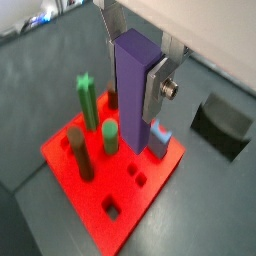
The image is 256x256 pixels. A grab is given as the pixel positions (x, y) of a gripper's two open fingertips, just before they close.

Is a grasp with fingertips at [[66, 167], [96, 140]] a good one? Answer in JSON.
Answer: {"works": true}

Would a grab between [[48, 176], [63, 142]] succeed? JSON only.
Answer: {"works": false, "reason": "slips"}

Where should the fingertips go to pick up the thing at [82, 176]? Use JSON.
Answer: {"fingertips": [[66, 156], [92, 141]]}

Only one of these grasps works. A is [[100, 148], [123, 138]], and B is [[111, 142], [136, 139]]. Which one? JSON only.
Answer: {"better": "A", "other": "finger_hits_object"}

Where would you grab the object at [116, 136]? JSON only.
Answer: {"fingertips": [[98, 141], [123, 138]]}

